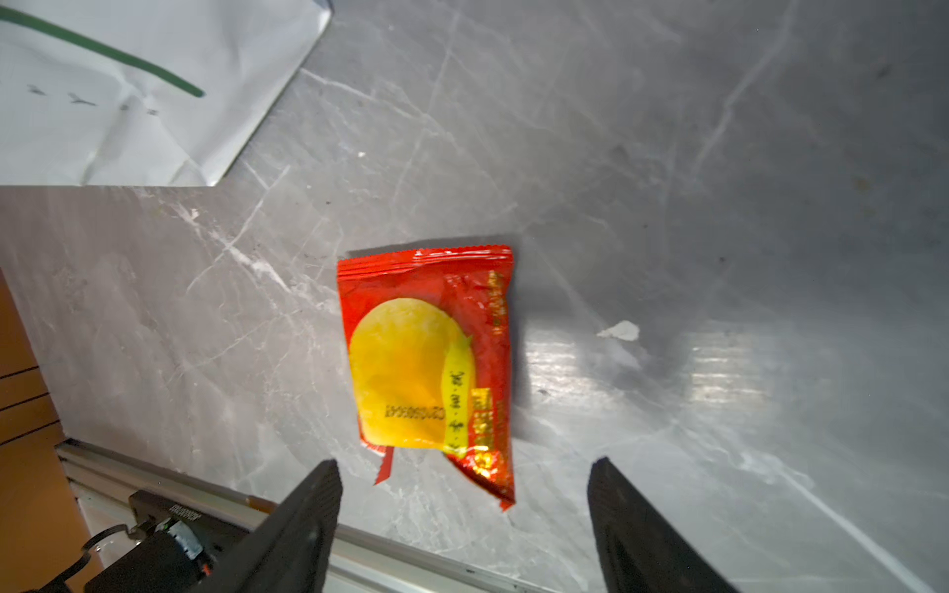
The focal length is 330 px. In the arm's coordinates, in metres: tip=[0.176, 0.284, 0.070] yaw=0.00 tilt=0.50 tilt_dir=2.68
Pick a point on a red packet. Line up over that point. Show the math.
Red packet: at (423, 301)
Where the gripper would land: (500, 408)
Gap right in the image ≈ -0.035 m
Gap up in the image ≈ 0.034 m
Image right, in the arm's axes = (cos(yaw), sin(yaw)) = (cos(0.00), sin(0.00)) = (1.000, 0.000)
Image up, in the arm's axes = (-sin(yaw), cos(yaw)) = (0.000, 1.000)
Move = gap right × image right + gap up × image up = -0.035 × (1.000, 0.000) + 0.034 × (0.000, 1.000) = (-0.035, 0.034) m
Goal = tip + move = (0.176, 0.284) + (-0.035, 0.034) = (0.141, 0.318) m
Distance to move = √((-0.035)² + 0.034²) = 0.049 m
Lined up before moving (within 0.02 m)? 0.049 ≥ 0.02, so no
